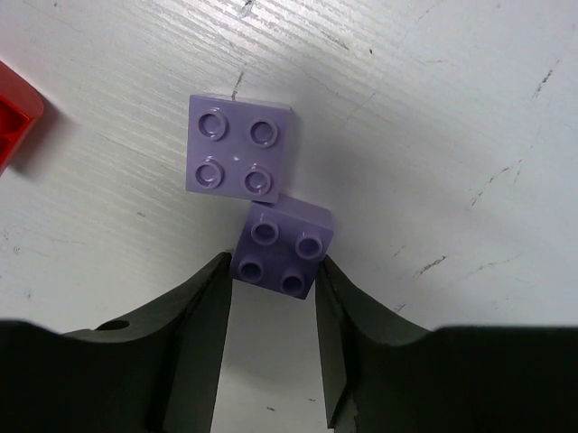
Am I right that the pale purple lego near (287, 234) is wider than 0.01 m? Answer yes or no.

yes

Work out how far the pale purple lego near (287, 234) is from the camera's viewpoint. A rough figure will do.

approx. 13 cm

